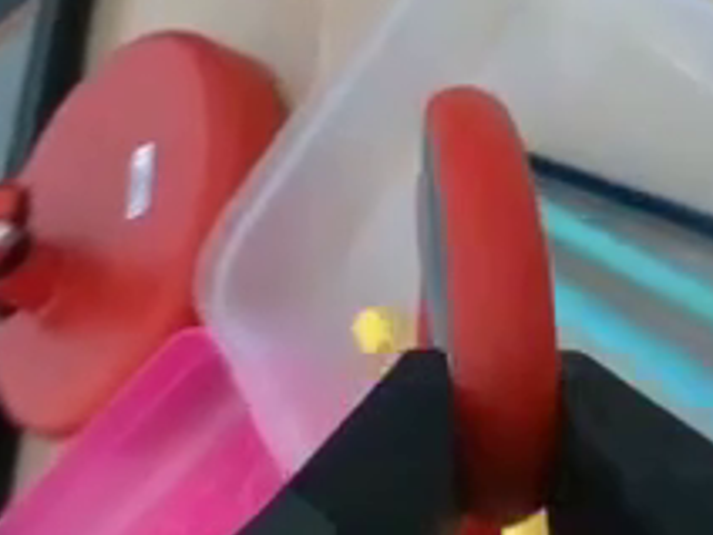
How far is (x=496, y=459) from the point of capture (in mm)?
95

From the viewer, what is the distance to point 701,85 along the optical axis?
0.233m

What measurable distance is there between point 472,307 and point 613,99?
0.163 metres

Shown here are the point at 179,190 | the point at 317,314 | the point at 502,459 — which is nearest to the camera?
the point at 502,459

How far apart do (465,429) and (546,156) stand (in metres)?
0.168

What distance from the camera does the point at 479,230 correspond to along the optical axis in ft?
0.337

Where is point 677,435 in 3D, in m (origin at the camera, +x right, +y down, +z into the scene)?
(0.025, 0.013, 0.085)

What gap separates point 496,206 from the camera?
4.11 inches

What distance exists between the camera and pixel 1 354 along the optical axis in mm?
388

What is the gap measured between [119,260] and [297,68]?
8.4 cm

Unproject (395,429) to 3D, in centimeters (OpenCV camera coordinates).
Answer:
(0.3, 1.3, 8.7)

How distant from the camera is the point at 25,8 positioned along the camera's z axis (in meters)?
3.013

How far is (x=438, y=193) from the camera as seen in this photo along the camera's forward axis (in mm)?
109

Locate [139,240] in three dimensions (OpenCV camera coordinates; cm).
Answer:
(-6.7, -0.9, 34.3)

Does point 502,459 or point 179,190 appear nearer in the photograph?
point 502,459

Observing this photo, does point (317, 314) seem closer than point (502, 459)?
No

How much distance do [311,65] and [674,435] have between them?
282mm

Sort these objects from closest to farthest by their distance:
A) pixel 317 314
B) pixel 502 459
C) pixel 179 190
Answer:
pixel 502 459, pixel 317 314, pixel 179 190

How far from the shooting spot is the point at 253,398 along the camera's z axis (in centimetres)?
25.1

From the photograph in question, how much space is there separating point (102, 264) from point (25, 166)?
0.401 feet

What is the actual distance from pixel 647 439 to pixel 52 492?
0.811 feet

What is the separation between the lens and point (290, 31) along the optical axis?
36.8 centimetres
